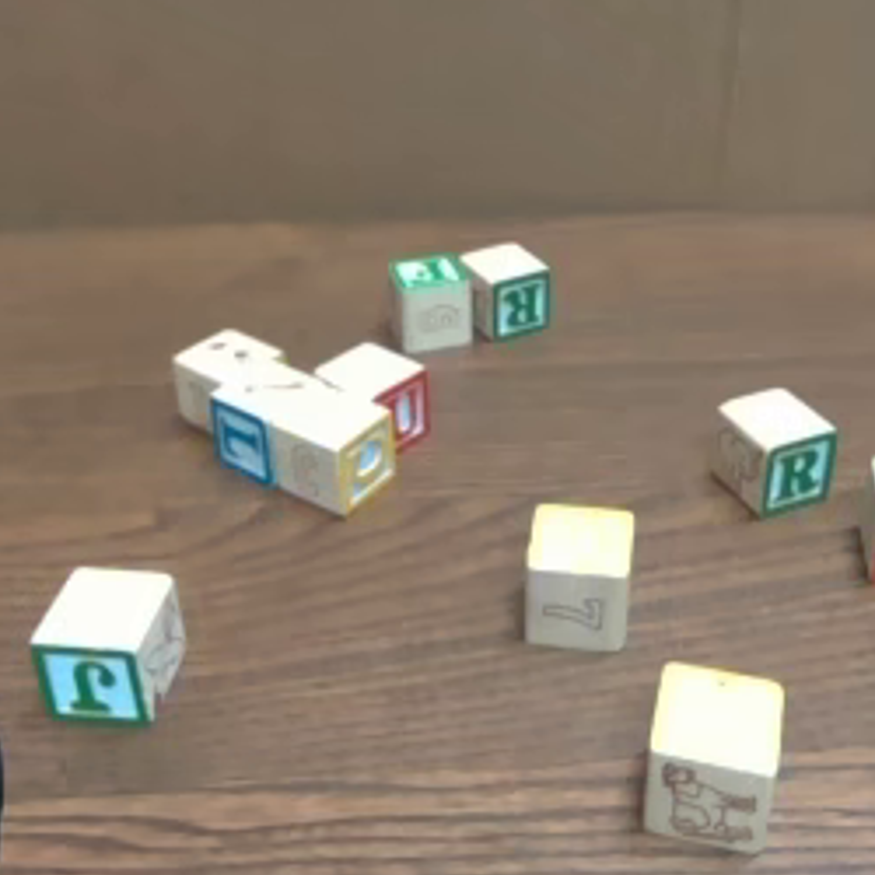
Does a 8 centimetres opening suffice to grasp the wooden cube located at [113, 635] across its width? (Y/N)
Y.
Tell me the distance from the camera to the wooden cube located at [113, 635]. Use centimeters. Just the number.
30.1
